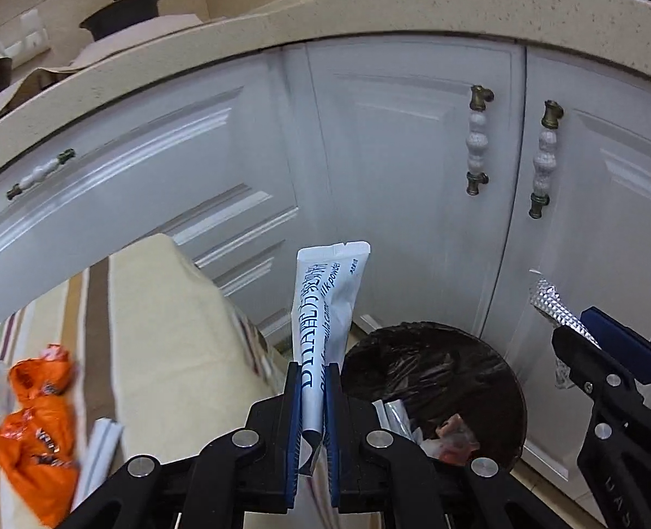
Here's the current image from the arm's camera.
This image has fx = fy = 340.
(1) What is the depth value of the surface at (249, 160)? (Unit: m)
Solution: around 0.547 m
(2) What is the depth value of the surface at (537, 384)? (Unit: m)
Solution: around 0.393 m
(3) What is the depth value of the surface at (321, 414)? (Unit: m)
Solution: around 0.103 m
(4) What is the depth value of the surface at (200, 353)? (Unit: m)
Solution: around 0.201 m
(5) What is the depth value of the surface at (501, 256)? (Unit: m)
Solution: around 0.368 m
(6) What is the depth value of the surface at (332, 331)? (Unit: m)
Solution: around 0.139 m
